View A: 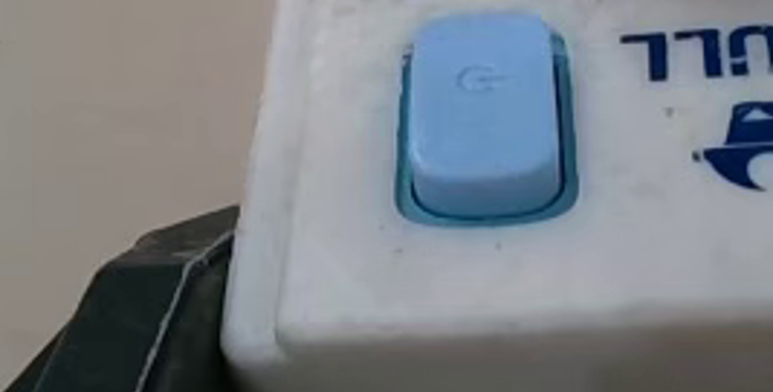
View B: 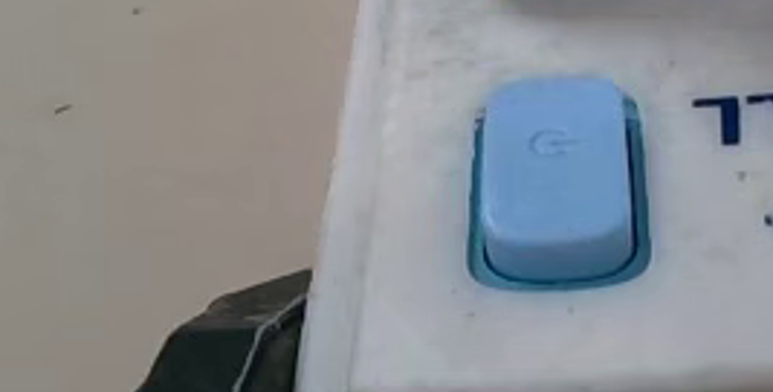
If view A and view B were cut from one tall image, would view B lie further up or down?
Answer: Up
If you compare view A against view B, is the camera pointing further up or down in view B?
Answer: Up
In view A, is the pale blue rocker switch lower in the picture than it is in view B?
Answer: No
